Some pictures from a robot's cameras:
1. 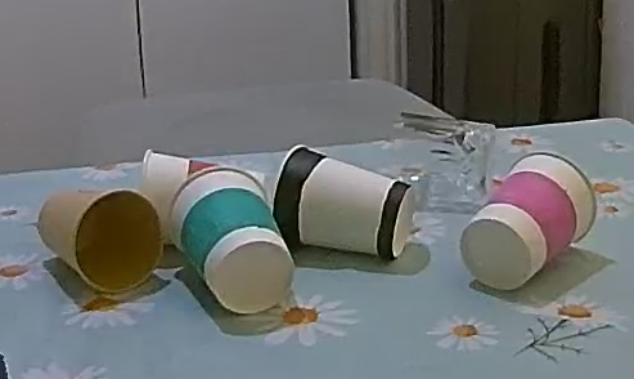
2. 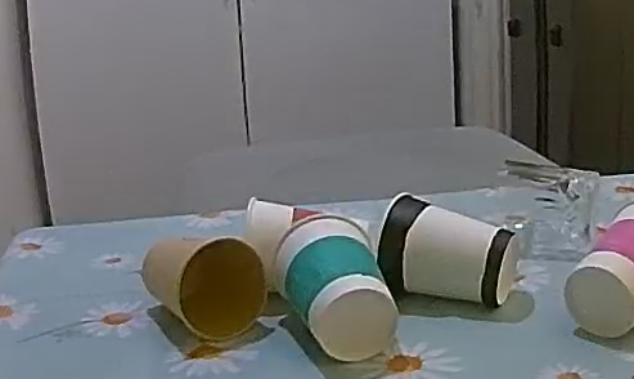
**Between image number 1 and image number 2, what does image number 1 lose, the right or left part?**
left

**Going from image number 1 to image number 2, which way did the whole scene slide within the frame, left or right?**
right

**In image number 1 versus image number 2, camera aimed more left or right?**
right

